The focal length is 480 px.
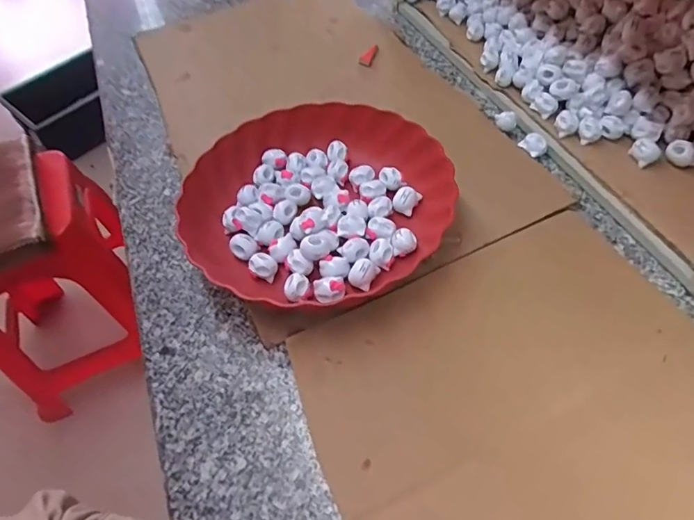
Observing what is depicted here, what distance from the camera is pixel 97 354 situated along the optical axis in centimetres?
120.0

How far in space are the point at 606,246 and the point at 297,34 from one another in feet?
1.636

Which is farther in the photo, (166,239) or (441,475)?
(166,239)

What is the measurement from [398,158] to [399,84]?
0.166 meters

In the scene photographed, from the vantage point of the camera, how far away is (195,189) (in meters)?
0.463

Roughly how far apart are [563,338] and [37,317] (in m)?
1.521

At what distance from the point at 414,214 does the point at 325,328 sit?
0.147 m

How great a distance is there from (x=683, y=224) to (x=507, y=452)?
25.4cm

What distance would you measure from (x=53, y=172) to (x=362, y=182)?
0.880 metres

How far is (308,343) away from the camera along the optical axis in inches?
15.37

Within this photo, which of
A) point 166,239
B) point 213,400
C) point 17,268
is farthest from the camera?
point 17,268

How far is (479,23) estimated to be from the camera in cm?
62.1

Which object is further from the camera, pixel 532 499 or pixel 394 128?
pixel 394 128

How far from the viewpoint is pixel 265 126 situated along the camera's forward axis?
1.646ft

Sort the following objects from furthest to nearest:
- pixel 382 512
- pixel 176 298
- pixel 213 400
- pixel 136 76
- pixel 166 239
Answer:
pixel 136 76, pixel 166 239, pixel 176 298, pixel 213 400, pixel 382 512

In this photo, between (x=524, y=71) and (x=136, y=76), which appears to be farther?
(x=136, y=76)

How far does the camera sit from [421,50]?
0.663 metres

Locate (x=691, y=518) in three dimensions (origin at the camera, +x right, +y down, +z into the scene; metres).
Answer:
(0.213, 0.160, 0.298)

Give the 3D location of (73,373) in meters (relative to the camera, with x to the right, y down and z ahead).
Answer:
(-0.675, 0.280, 1.190)

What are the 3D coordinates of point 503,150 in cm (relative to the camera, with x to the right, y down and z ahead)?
(17.9, -12.6, 55.3)

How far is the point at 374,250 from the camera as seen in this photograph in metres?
0.427

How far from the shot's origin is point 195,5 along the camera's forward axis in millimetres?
829

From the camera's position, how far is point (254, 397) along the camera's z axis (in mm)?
374
